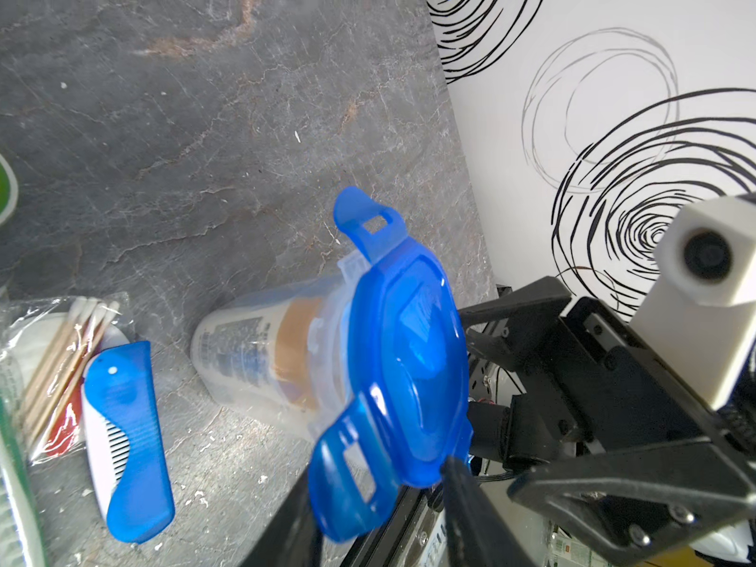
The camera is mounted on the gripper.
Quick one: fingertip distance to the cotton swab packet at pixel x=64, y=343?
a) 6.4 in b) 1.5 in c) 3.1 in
a) 6.4 in
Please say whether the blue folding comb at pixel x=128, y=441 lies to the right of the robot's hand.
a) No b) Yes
a) No
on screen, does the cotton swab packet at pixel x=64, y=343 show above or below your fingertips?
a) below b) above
b) above
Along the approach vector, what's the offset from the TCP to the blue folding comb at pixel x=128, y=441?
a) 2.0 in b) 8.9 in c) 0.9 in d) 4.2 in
a) 2.0 in
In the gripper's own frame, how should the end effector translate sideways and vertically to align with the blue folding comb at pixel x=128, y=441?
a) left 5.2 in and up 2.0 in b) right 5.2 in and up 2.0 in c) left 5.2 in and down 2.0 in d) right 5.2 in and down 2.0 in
c) left 5.2 in and down 2.0 in
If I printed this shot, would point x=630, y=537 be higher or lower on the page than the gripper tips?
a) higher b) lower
b) lower
